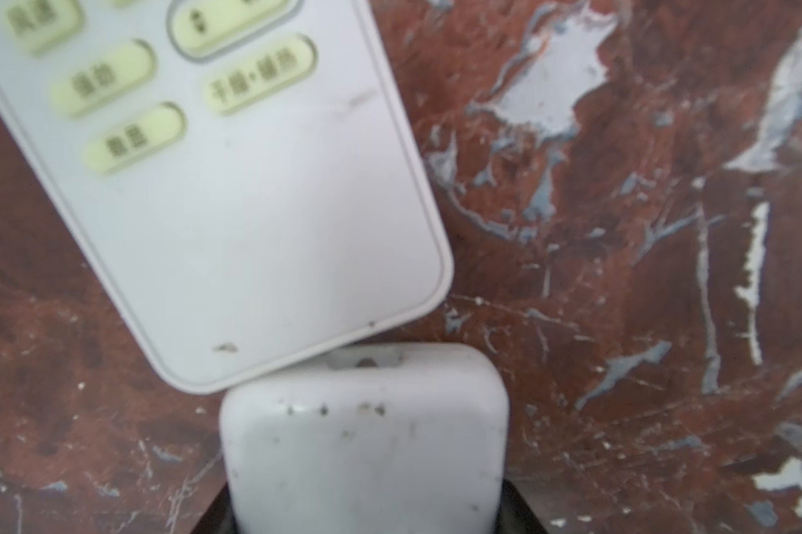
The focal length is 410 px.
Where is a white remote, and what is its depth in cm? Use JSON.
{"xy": [169, 44], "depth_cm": 5.7}
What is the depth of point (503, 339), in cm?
8.5
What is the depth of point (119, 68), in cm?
5.8
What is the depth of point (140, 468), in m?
0.10
